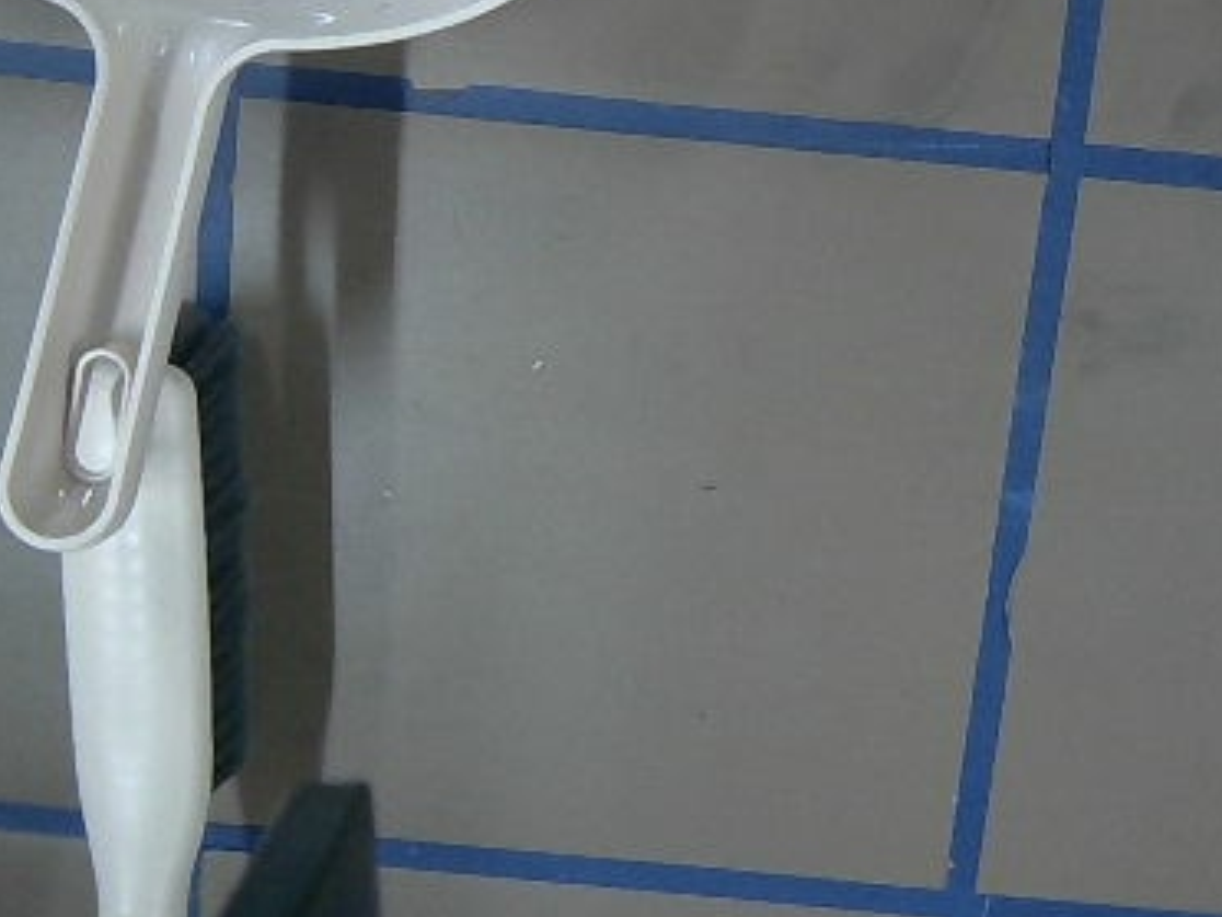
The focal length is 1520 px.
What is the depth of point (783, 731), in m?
0.471
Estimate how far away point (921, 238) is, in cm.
44.4
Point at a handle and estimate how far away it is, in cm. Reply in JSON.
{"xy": [119, 261], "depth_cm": 37.5}
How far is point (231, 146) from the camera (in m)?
0.442
